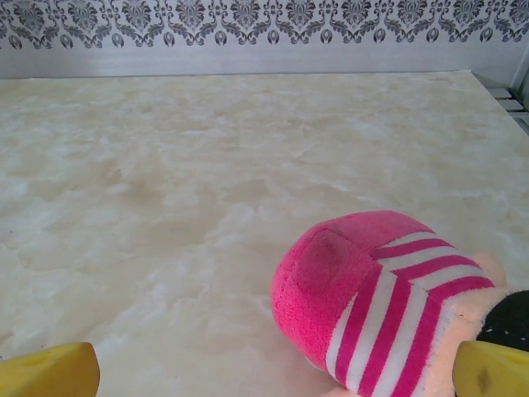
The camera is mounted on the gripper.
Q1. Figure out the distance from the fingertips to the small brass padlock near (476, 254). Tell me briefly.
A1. There isn't a small brass padlock in this view.

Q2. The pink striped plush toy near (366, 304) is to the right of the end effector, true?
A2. Yep.

